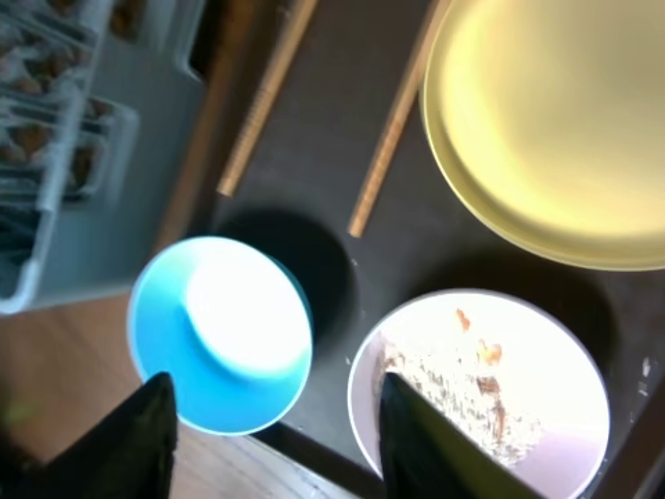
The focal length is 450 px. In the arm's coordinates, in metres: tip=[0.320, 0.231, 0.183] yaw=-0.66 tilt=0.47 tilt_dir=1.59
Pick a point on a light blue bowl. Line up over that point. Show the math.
Light blue bowl: pixel (237, 392)
Spot straight below the gripper: (366, 283)
Error right in the image ≈ -0.082 m
Error up in the image ≈ -0.076 m
Image right, in the arm's axes = (cos(yaw), sin(yaw)) = (cos(-0.66), sin(-0.66)) = (0.790, -0.613)
Image up, in the arm's axes = (-sin(yaw), cos(yaw)) = (0.613, 0.790)
Move = error right × image right + error up × image up = -0.082 × (0.790, -0.613) + (-0.076) × (0.613, 0.790) = (-0.111, -0.010) m
Goal = tip + move = (0.320, 0.231) + (-0.111, -0.010) = (0.209, 0.221) m
Distance to move = √((-0.111)² + (-0.010)²) = 0.111 m
Lined up to begin with (within 0.02 m)? 0.111 ≥ 0.02, so no
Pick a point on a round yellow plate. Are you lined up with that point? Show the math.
Round yellow plate: pixel (570, 92)
Spot straight below the gripper: (366, 283)
Error right in the image ≈ 0.105 m
Error up in the image ≈ 0.109 m
Image right, in the arm's axes = (cos(yaw), sin(yaw)) = (cos(-0.66), sin(-0.66)) = (0.790, -0.613)
Image up, in the arm's axes = (-sin(yaw), cos(yaw)) = (0.613, 0.790)
Move = error right × image right + error up × image up = 0.105 × (0.790, -0.613) + 0.109 × (0.613, 0.790) = (0.150, 0.022) m
Goal = tip + move = (0.320, 0.231) + (0.150, 0.022) = (0.470, 0.253) m
Distance to move = √(0.150² + 0.022²) = 0.152 m
Lined up (within 0.02 m)? 0.152 ≥ 0.02, so no
